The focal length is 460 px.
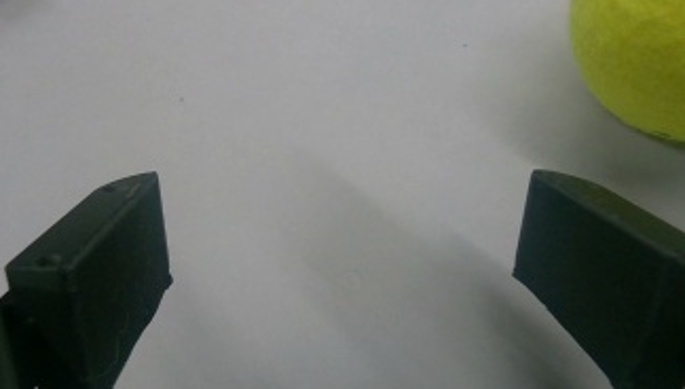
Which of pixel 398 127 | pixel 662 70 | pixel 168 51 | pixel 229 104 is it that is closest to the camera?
pixel 662 70

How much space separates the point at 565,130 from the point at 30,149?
0.715 feet

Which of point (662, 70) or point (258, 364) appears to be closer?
point (662, 70)

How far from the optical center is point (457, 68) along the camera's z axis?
0.519ft

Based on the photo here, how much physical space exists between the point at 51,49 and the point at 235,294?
188mm

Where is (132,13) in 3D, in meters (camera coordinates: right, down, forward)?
(-0.107, -0.092, 0.228)

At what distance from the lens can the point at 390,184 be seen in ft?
0.474

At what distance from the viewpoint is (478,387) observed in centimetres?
11.2

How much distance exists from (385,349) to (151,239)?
0.222ft

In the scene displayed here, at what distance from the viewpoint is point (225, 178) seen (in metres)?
0.163

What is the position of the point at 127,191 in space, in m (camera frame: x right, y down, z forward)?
(-0.041, -0.001, 0.085)

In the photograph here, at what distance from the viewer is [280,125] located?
0.549 ft

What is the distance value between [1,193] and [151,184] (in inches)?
6.08

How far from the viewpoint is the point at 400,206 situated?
0.140m

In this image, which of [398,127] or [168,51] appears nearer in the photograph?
[398,127]

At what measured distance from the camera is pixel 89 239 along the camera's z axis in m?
0.068

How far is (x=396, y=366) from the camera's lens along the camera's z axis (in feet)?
0.391

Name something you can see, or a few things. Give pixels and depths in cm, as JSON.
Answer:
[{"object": "ball", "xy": [671, 43], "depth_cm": 9.3}]
